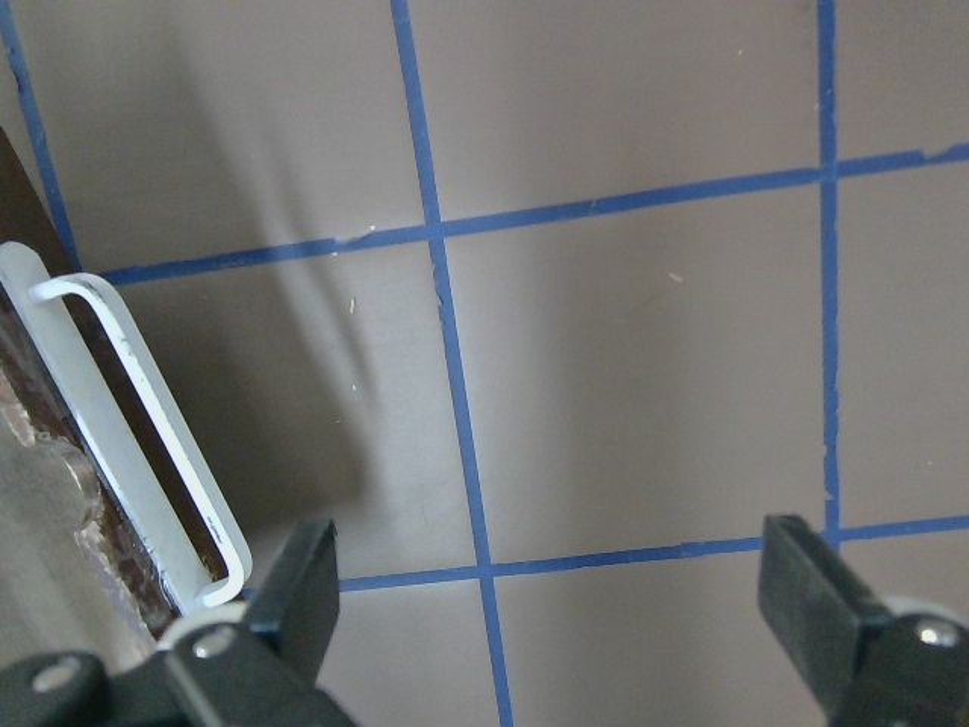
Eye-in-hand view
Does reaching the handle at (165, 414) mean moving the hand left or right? My answer: left.
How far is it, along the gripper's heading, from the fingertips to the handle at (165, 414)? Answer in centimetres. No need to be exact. 15 centimetres forward.
